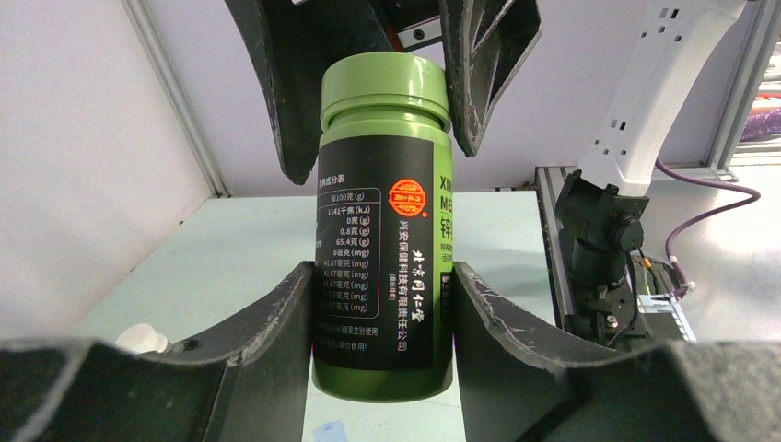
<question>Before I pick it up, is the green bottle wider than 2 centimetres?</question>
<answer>yes</answer>
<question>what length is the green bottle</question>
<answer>11.1 centimetres</answer>
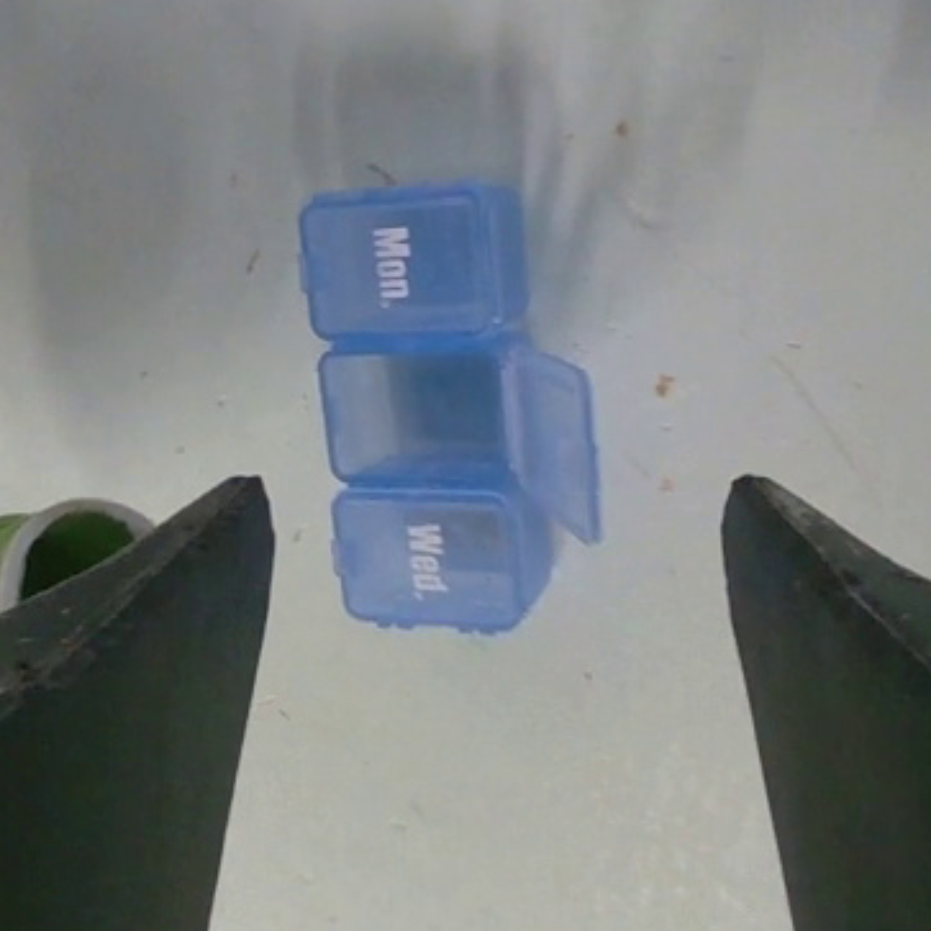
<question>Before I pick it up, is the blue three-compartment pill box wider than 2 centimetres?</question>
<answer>yes</answer>
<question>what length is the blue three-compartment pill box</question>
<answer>8.5 centimetres</answer>
